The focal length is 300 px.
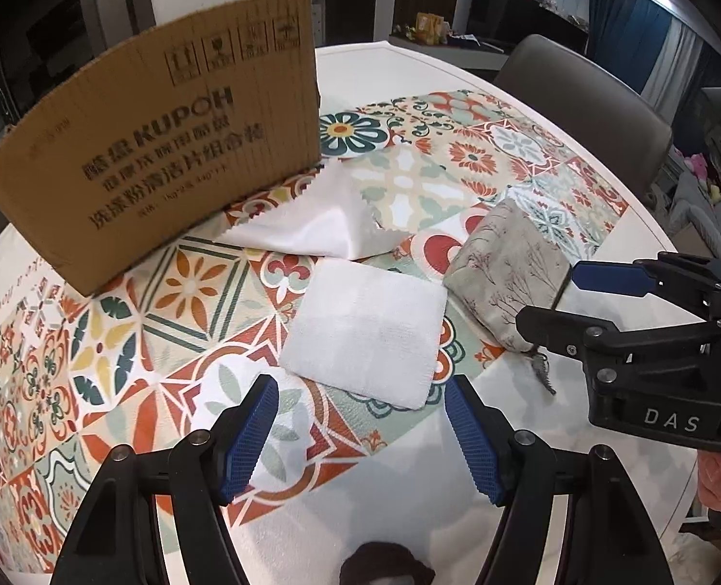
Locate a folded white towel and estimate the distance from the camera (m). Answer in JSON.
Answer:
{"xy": [369, 326], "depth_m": 0.164}

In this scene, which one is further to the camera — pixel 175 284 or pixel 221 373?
pixel 175 284

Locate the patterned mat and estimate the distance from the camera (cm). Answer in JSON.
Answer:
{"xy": [171, 293], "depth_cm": 17.5}

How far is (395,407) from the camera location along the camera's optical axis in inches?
5.80

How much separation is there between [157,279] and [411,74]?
45.3 cm

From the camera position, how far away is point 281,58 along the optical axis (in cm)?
13.6

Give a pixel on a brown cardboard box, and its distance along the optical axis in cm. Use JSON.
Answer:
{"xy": [147, 144], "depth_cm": 12.6}

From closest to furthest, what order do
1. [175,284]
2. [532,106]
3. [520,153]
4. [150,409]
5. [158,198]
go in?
[150,409] → [158,198] → [175,284] → [520,153] → [532,106]

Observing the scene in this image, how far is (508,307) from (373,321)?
0.08m

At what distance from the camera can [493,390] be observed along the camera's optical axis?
0.15 metres

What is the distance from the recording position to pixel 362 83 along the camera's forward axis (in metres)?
0.34

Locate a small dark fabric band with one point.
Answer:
[384, 573]

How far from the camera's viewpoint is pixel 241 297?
6.89 inches

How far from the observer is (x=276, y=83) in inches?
5.90

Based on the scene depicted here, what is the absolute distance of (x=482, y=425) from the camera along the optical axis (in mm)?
80

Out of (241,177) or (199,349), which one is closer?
(199,349)

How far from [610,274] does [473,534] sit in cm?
16.6

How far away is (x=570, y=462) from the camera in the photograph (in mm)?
61

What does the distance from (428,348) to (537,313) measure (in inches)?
2.47

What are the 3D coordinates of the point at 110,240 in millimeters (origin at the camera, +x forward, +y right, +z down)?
(150, -174, -38)

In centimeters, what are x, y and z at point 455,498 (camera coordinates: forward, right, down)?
(12.3, 5.0, 10.8)
